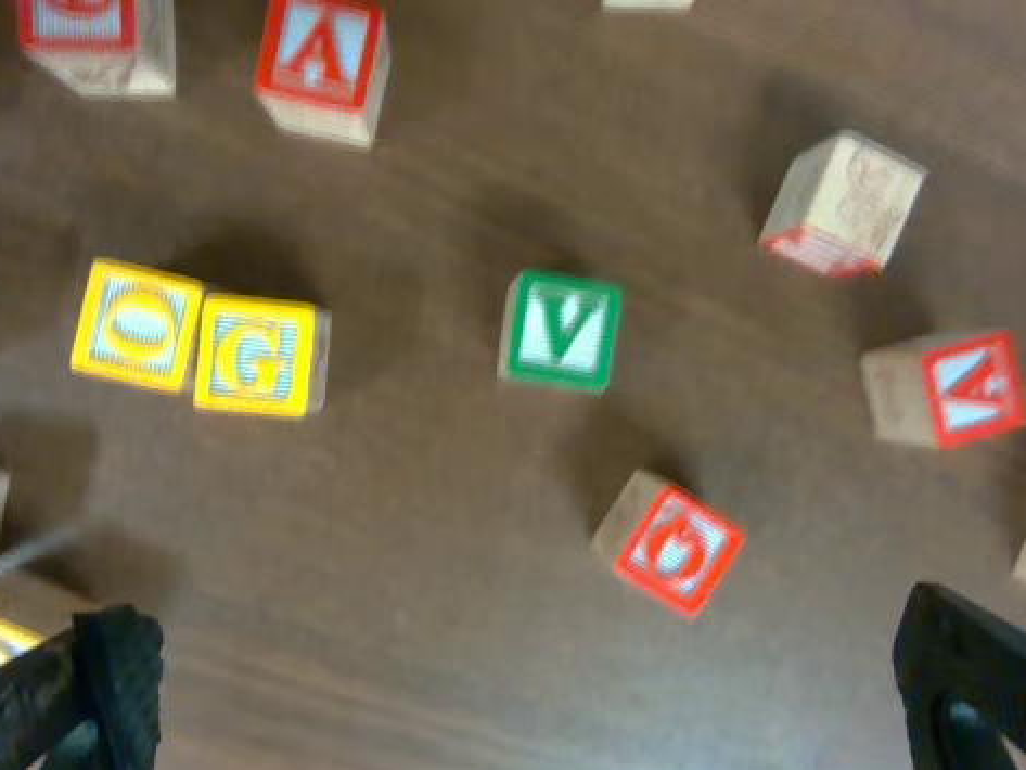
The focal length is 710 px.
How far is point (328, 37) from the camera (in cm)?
19.2
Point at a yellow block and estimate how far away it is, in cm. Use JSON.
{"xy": [137, 328], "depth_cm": 19.6}
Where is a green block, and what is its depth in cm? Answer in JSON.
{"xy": [560, 332], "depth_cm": 20.2}
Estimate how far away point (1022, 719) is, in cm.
6.9
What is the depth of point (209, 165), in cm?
22.5
